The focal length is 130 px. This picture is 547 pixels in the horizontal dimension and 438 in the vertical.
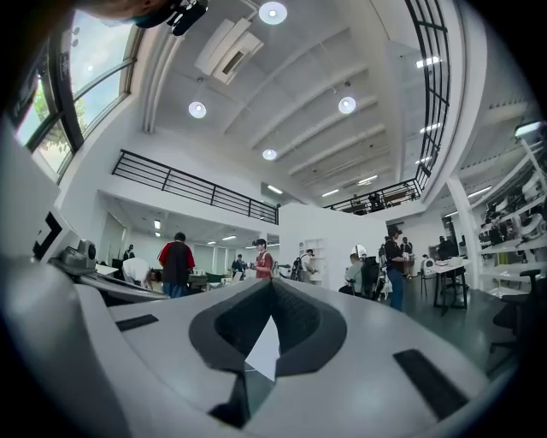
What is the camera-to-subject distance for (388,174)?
18.321 feet

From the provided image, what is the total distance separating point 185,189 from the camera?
323.2cm

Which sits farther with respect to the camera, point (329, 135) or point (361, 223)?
point (329, 135)

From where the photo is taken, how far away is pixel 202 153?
3813 millimetres

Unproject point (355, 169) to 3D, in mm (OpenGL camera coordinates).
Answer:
(4277, 2454, -5894)

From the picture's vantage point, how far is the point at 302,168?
6142 millimetres

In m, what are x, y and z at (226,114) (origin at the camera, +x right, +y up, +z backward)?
(-1.635, 3.536, -3.621)

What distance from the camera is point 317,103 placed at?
344.0 cm

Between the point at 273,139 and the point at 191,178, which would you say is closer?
the point at 191,178

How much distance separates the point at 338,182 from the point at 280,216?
4.35 meters

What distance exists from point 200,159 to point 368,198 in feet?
21.10

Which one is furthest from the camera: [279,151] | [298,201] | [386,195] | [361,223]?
[298,201]

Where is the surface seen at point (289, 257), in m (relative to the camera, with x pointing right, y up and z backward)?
(0.531, -1.464, -4.434)

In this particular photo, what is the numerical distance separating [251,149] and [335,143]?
144.79 inches

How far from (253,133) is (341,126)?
346.5cm

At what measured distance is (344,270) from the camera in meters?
3.19

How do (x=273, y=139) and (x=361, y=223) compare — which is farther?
(x=273, y=139)

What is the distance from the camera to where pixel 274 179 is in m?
6.01

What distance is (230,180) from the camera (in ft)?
14.59

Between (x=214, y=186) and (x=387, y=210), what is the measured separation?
576.6 cm

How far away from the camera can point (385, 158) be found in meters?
4.87

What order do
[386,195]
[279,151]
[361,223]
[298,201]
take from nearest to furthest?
1. [361,223]
2. [386,195]
3. [279,151]
4. [298,201]

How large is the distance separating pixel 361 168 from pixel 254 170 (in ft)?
17.79
